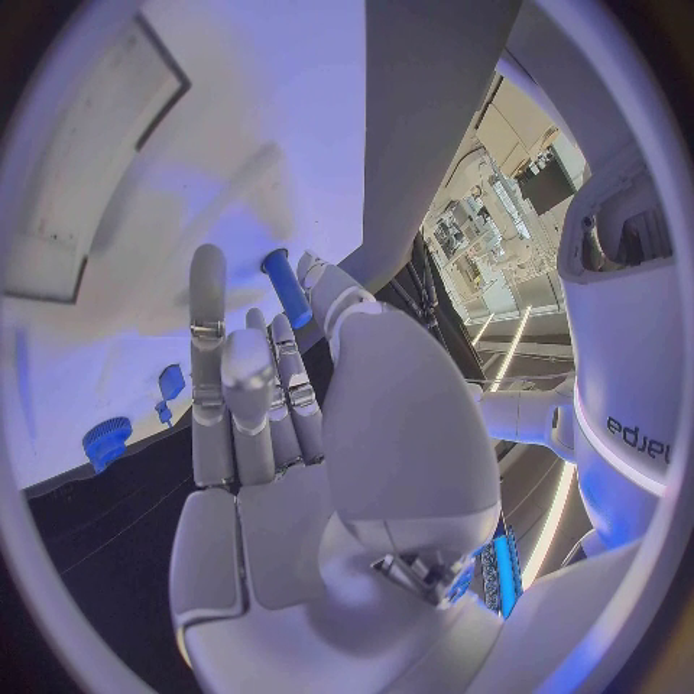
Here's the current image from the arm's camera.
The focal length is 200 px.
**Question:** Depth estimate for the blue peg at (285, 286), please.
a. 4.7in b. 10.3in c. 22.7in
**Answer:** a

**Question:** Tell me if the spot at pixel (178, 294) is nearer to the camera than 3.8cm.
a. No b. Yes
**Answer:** a

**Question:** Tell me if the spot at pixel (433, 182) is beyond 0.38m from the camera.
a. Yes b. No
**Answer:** b

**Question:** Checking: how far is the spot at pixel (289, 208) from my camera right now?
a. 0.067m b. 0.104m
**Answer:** b

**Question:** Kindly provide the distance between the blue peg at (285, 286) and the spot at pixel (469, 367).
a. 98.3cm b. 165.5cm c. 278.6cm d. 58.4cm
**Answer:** b

